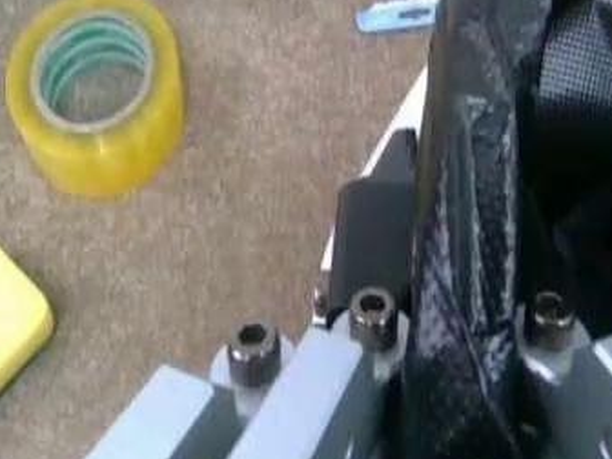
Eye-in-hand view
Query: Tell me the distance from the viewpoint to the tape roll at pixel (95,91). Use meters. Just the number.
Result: 0.488
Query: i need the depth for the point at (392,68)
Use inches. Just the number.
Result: 20.1
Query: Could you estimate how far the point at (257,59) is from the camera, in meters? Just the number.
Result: 0.508
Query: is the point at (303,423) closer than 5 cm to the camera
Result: No
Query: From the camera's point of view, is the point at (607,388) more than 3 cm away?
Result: Yes
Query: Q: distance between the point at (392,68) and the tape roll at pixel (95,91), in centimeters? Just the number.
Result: 24.6
